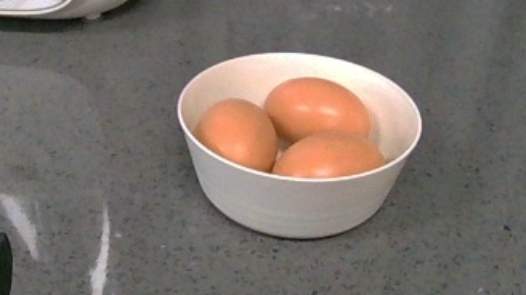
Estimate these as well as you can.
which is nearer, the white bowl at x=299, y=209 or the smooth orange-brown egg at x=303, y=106 The white bowl
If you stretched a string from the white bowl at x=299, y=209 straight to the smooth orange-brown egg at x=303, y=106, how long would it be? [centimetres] Approx. 7.1 centimetres
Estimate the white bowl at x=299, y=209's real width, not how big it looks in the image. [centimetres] Approx. 10.6 centimetres
